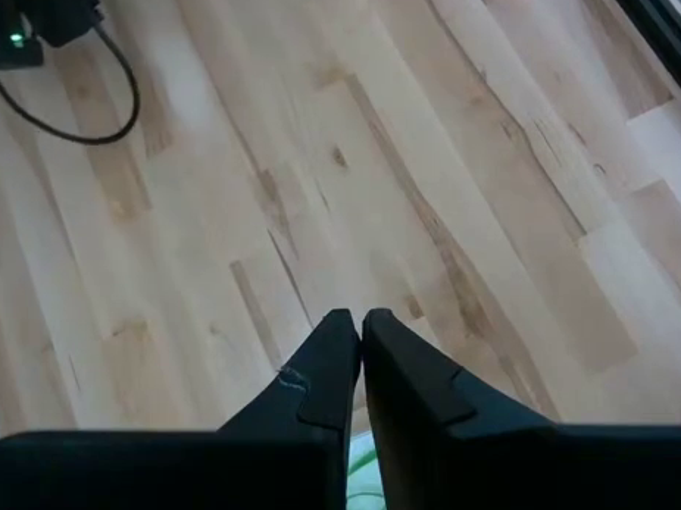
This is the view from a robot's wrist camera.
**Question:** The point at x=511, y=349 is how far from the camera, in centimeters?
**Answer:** Roughly 38.0 cm.

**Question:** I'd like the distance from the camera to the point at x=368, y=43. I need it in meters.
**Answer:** About 0.440 m from the camera.

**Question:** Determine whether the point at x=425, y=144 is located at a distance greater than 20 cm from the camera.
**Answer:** yes

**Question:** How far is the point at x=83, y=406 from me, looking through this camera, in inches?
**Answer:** It's roughly 16.0 in from the lens.

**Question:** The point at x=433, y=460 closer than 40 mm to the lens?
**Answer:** no

